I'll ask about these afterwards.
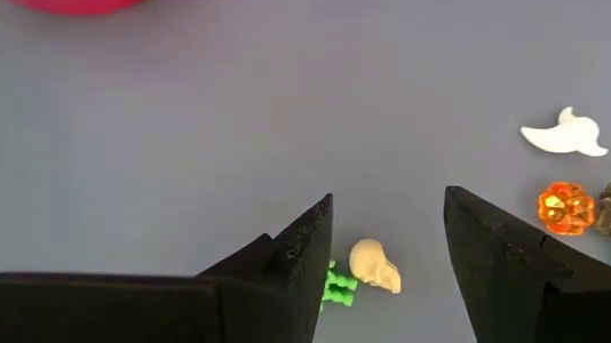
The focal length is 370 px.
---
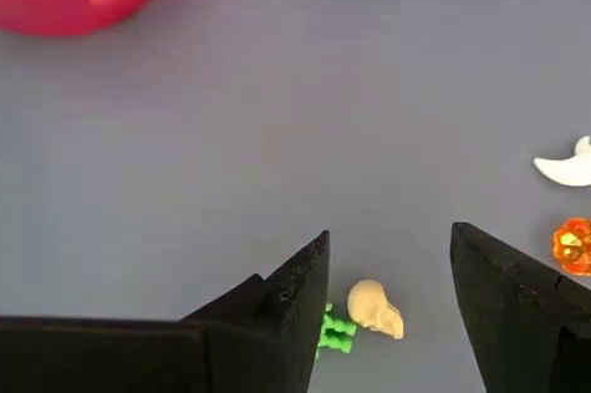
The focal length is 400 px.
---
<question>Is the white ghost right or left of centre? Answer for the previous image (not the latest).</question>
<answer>right</answer>
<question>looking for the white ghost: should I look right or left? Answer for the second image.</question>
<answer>right</answer>
